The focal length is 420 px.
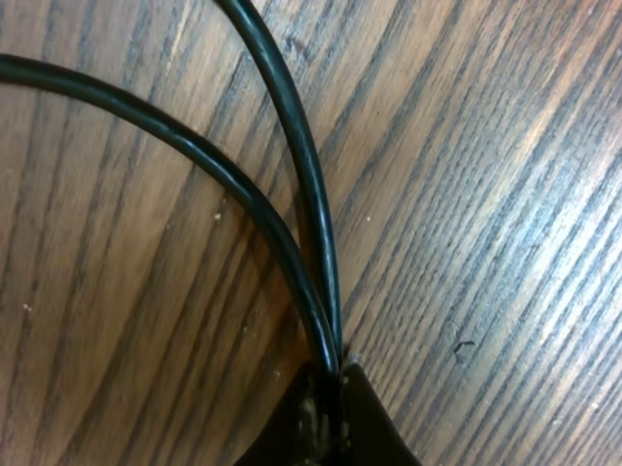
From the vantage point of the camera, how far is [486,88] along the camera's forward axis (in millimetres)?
82

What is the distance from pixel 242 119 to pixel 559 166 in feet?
0.216

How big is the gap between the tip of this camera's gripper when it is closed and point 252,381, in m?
0.018

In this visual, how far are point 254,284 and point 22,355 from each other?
55 mm

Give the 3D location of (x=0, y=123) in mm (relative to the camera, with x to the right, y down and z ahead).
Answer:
(-61, -22, 86)

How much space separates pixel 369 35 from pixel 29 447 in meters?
0.121

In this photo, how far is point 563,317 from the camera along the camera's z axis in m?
0.092

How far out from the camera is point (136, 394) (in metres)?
0.099

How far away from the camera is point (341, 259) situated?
90mm

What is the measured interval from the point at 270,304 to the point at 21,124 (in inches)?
2.41

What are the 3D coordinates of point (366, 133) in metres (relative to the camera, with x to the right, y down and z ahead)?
(0.011, -0.020, 0.084)

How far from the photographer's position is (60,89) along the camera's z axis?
0.271ft

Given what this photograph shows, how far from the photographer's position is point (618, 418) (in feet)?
0.321

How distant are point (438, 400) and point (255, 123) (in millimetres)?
75

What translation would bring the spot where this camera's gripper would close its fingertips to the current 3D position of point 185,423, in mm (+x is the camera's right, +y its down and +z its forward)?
(-34, 11, 6)

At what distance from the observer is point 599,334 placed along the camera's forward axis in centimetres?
9.3

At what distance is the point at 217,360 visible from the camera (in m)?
0.097

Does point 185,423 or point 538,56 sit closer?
point 538,56

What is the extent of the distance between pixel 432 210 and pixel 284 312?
0.128 feet

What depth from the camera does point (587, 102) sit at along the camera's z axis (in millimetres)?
82

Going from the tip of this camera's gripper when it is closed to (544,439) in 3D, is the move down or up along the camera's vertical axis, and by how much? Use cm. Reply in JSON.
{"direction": "down", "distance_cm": 1.7}

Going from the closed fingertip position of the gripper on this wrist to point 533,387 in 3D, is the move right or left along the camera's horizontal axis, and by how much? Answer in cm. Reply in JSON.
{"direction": "right", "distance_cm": 4.8}

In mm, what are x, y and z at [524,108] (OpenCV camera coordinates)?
(43, -25, 82)
